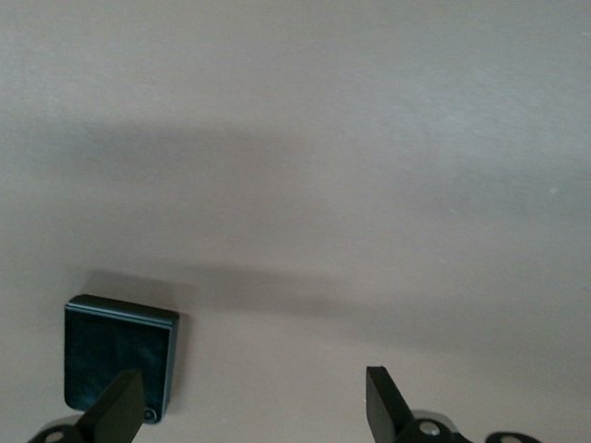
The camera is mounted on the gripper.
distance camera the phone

0.249 meters

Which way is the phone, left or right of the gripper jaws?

left

